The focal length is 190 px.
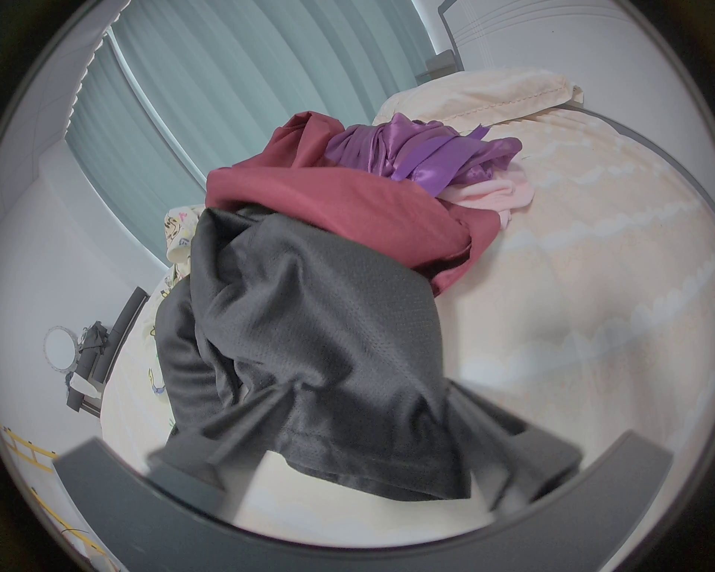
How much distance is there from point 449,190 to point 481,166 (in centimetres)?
3.6

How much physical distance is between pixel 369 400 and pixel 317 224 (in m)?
0.087

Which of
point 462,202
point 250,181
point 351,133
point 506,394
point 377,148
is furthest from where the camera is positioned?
point 351,133

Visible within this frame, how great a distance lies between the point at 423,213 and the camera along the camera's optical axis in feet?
0.271

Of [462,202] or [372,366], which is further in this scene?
[462,202]

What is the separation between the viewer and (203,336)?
4.65 inches

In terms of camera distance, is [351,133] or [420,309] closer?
[420,309]

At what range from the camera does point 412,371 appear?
7.2 cm

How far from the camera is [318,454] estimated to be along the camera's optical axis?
7.4 centimetres

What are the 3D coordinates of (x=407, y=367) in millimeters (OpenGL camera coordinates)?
(21, -33, -73)

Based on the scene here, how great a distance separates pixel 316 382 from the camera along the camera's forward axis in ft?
0.295

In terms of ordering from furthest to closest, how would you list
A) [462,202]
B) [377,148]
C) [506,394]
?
[377,148]
[462,202]
[506,394]

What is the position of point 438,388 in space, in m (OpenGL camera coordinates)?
(0.035, -0.044, -0.074)

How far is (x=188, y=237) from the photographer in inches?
5.98

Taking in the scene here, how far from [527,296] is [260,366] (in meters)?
0.158

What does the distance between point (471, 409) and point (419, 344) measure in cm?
3.6

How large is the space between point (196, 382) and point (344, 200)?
17.8 cm

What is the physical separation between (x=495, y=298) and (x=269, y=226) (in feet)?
0.431

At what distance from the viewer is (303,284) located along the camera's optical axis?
0.086 meters

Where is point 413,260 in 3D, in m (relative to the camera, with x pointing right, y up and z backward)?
(0.027, 0.013, -0.090)

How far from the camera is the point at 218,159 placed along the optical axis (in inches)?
41.92

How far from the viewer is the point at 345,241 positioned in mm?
83

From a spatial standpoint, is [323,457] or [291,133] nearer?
[323,457]
